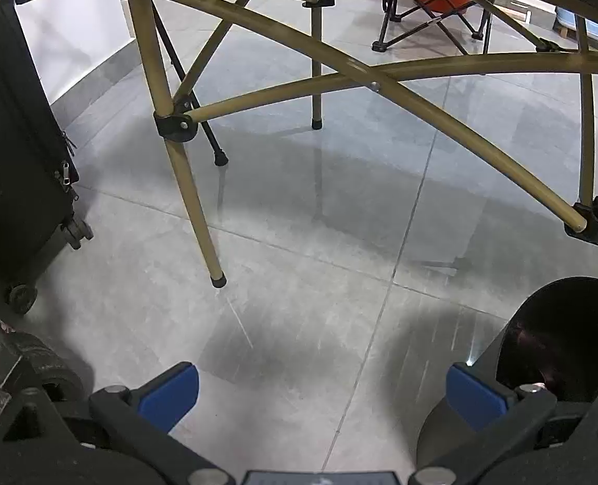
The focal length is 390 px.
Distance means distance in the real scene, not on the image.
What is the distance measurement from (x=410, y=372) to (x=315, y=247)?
0.830 feet

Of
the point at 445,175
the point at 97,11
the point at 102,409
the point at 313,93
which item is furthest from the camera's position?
the point at 97,11

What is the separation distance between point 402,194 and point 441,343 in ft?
0.967

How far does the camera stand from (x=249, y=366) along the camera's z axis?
0.521 m

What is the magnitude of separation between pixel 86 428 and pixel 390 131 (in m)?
0.831

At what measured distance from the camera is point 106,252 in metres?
0.659

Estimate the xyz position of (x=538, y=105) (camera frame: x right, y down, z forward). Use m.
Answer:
(0.669, -0.406, 0.903)

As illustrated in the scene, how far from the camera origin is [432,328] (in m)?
0.538

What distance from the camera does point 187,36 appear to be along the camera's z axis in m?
1.238

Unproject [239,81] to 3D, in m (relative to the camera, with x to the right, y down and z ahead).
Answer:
(-0.165, -0.435, 0.982)

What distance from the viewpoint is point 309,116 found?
861mm

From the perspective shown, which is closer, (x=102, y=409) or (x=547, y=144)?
(x=102, y=409)

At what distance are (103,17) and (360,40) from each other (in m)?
0.804

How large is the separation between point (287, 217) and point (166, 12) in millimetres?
1423

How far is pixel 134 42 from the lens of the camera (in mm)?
1068

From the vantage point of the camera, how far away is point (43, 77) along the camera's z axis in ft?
2.672

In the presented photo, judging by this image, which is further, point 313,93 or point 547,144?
point 547,144

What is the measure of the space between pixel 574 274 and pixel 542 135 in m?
0.423

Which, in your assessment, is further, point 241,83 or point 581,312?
point 241,83

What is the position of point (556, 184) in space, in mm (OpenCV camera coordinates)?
(557, -137, 710)

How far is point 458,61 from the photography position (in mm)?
219

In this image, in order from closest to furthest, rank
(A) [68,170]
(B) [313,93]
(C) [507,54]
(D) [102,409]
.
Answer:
(D) [102,409] → (C) [507,54] → (B) [313,93] → (A) [68,170]

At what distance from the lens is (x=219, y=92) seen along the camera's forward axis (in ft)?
3.138
